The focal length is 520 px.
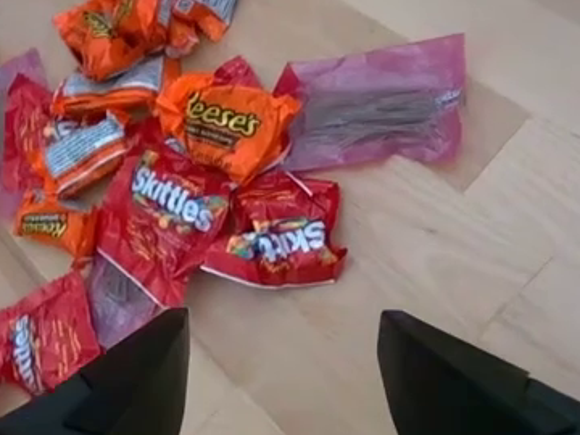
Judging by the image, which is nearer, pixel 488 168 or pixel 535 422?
pixel 535 422

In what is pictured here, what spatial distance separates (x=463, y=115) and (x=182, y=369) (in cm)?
21.0

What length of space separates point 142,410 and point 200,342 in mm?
205

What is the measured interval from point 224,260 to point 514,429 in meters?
0.20

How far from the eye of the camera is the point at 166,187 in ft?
0.88

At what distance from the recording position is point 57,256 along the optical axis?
30.6cm

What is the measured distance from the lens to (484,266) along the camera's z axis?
241 mm

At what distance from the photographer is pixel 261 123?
0.26m

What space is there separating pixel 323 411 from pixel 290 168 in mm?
120

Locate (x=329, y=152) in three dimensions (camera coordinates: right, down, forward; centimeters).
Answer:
(1.9, -3.2, 26.6)

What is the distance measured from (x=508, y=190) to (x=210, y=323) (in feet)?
0.51

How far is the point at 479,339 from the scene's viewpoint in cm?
23.4

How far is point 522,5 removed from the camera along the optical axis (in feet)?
0.87

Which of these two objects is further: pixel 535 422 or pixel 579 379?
pixel 579 379

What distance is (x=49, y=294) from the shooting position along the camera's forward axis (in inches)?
11.52

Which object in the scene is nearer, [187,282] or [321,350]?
[321,350]

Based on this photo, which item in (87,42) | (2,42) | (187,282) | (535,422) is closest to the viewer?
(535,422)

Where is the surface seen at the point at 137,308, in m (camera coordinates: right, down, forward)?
(-0.084, 0.050, 0.278)

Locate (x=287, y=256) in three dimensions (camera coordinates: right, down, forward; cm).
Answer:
(-0.2, 1.9, 24.8)

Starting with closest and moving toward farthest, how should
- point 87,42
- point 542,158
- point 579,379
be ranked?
point 579,379
point 542,158
point 87,42

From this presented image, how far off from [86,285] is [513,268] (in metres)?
0.22

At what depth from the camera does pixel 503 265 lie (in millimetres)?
239

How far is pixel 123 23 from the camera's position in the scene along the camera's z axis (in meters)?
0.30
